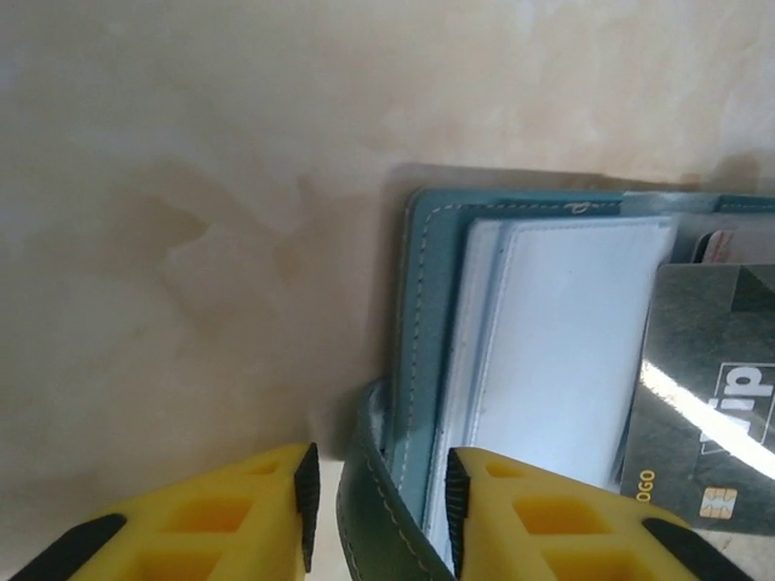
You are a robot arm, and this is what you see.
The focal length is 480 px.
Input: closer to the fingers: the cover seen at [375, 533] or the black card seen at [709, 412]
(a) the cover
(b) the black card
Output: (a) the cover
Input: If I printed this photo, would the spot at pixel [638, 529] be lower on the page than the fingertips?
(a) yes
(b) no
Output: (a) yes
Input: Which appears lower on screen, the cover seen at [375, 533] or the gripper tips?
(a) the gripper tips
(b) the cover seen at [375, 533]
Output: (b) the cover seen at [375, 533]
